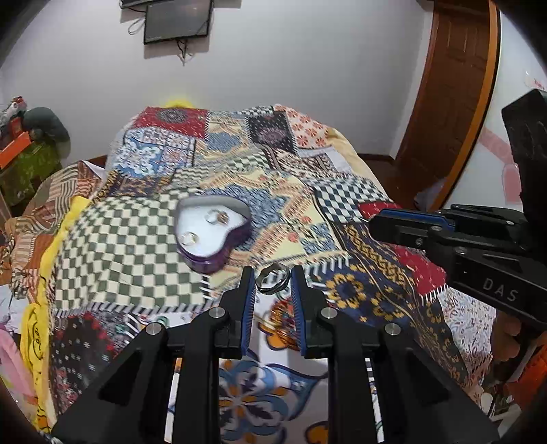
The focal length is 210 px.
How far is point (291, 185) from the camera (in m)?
0.328
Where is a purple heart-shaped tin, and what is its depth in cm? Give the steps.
Position in the image: (212, 235)
Edges: (174, 235), (250, 235)
Span in pixels = 250 - 174 = 76 px
Real span ≈ 9.2 cm
Depth = focal length · real span / span in pixels = 210 · 9.2 / 76 = 25.4 cm
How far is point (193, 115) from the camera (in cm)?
61.4
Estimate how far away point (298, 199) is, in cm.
29.3
